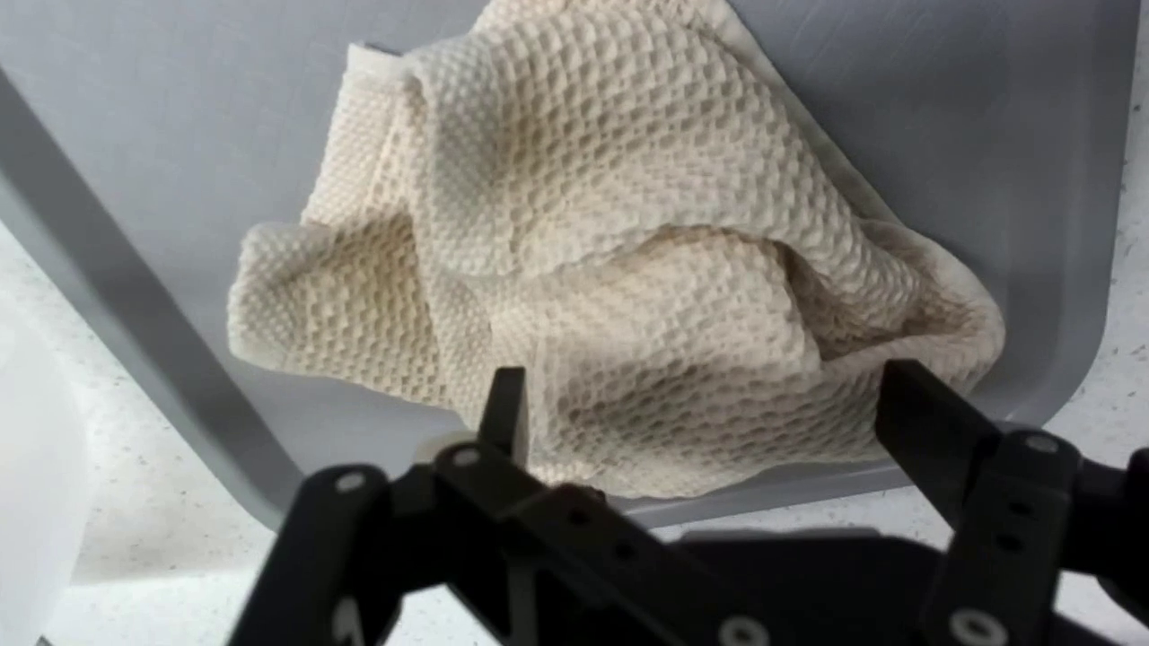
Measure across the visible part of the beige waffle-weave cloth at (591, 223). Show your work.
Actual size ~ 19.1 cm
Edge pixels: (332, 120), (980, 379)
Size in pixels = sqrt((980 - 332)**2 + (379 - 120)**2) = 698 px
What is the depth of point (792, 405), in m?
0.158
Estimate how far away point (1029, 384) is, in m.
0.209
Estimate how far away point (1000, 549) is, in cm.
8.1
